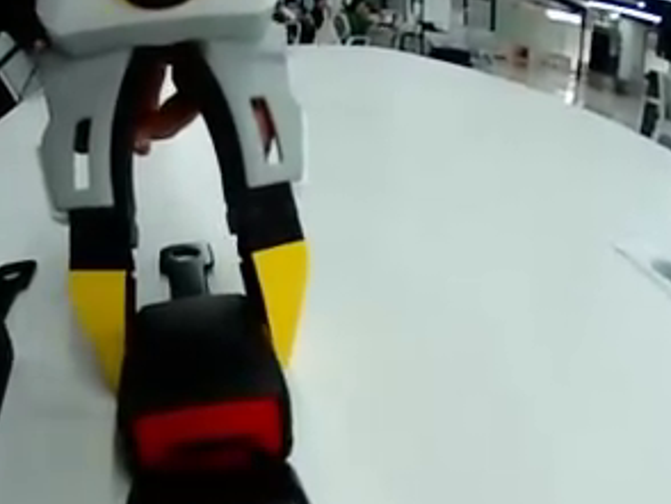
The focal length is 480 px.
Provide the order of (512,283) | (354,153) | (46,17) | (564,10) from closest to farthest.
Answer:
(46,17)
(512,283)
(354,153)
(564,10)

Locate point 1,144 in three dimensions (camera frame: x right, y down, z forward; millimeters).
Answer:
(-411, -158, 501)

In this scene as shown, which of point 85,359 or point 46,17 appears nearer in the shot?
point 46,17

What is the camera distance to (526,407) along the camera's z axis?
6.96 inches

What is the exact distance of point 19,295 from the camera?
0.213 m

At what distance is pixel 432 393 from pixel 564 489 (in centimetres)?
6.4

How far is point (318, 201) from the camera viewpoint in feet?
1.090

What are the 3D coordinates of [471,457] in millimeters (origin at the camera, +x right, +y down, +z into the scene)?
(50, 68, 153)

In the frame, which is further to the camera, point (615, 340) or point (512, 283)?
point (512, 283)

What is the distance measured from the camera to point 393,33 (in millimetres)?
5179

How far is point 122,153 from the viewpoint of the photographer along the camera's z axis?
0.531ft

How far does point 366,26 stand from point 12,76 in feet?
16.307

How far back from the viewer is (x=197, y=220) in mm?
298

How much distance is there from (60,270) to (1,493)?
0.488 feet

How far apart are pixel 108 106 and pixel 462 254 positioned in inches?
8.14

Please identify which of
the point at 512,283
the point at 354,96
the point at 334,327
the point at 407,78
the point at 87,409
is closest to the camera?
the point at 87,409

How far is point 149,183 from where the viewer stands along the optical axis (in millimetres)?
354

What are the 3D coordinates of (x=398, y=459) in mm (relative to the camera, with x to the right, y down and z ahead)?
(23, 67, 150)

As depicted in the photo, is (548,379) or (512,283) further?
(512,283)

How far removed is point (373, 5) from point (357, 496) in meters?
6.004

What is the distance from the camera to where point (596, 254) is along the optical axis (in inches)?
12.25

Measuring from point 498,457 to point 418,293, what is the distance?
0.101m

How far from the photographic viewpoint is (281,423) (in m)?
0.130
